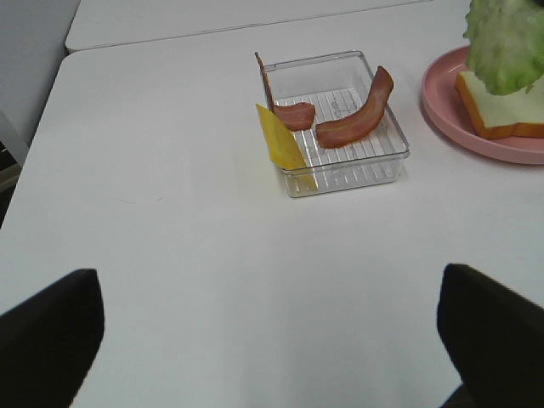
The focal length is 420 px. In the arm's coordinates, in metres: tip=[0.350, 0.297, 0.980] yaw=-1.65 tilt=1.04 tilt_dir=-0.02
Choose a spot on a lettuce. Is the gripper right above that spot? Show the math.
Lettuce: at (505, 31)
Going straight down, the gripper lands: below the picture
Offset right in the picture ≈ 0.209 m
Offset up in the picture ≈ 0.307 m
Picture right, in the arm's axes = (cos(yaw), sin(yaw)) = (cos(-1.65), sin(-1.65)) = (-0.079, -0.997)
Picture up, in the arm's axes = (-sin(yaw), cos(yaw)) = (0.997, -0.079)
Move = offset right × picture right + offset up × picture up = 0.209 × (-0.079, -0.997) + 0.307 × (0.997, -0.079) = (0.290, -0.233) m
Goal = tip + move = (0.350, 0.297) + (0.290, -0.233) = (0.640, 0.064) m
Distance to move = √(0.290² + (-0.233)²) = 0.372 m
Lined up (within 0.02 m)? 0.372 ≥ 0.02, so no
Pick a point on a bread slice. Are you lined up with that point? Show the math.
Bread slice: at (514, 114)
Going straight down, the gripper lands: below the picture
Offset right in the picture ≈ 0.253 m
Offset up in the picture ≈ 0.301 m
Picture right, in the arm's axes = (cos(yaw), sin(yaw)) = (cos(-1.65), sin(-1.65)) = (-0.079, -0.997)
Picture up, in the arm's axes = (-sin(yaw), cos(yaw)) = (0.997, -0.079)
Move = offset right × picture right + offset up × picture up = 0.253 × (-0.079, -0.997) + 0.301 × (0.997, -0.079) = (0.280, -0.276) m
Goal = tip + move = (0.350, 0.297) + (0.280, -0.276) = (0.630, 0.021) m
Distance to move = √(0.280² + (-0.276)²) = 0.393 m
Lined up (within 0.02 m)? 0.393 ≥ 0.02, so no
